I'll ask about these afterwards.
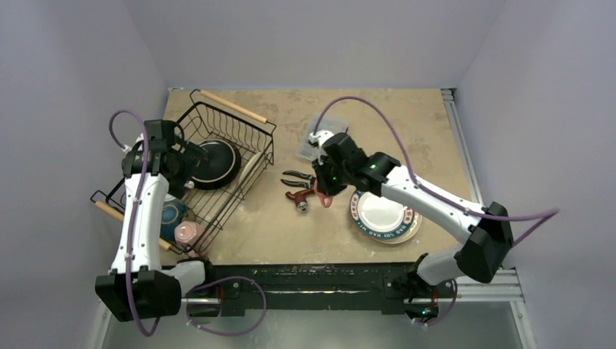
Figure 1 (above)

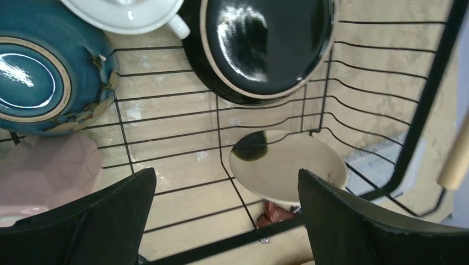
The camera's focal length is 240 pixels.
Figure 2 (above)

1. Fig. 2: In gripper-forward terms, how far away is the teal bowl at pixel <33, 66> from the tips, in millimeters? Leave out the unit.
64
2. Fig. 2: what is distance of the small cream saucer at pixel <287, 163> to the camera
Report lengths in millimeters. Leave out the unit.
331
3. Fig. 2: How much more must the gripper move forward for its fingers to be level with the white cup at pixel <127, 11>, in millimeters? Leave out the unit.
116
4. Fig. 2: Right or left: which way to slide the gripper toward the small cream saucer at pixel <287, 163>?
right
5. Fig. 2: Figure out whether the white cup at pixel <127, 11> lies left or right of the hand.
left
